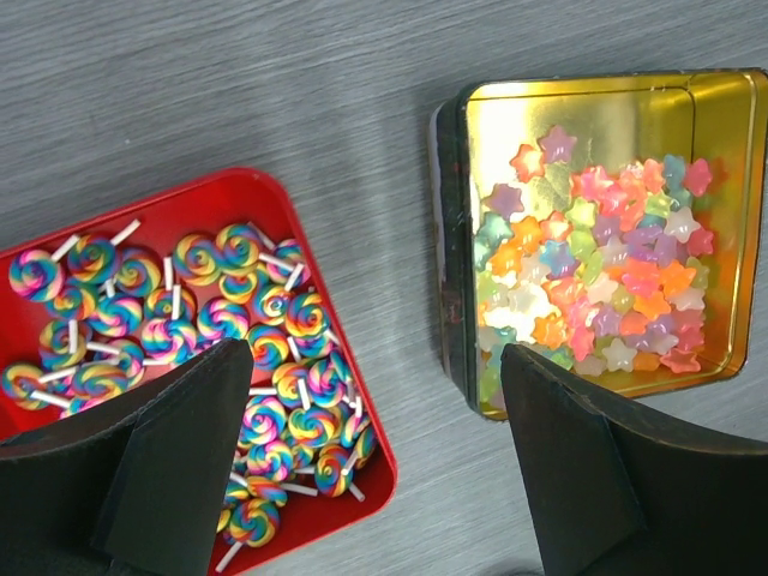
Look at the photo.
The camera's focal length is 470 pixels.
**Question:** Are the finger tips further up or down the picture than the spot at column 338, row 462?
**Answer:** Up

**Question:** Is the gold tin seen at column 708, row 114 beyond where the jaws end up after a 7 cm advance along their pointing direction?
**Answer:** Yes

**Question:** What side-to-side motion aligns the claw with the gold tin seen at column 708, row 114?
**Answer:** Right by 0.191 m

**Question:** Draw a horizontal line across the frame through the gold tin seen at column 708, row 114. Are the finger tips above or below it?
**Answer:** Below

